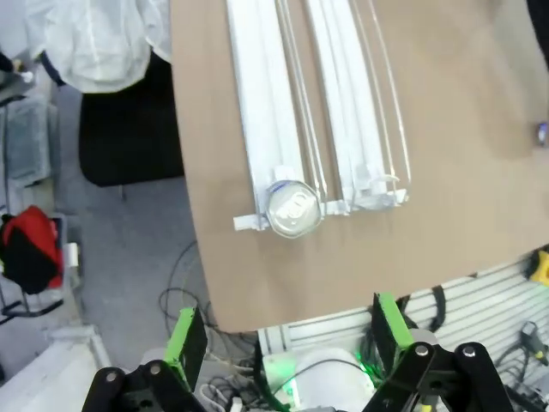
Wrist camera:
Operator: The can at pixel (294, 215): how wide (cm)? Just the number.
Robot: 4.8
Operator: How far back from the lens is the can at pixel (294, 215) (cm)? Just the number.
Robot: 27.8
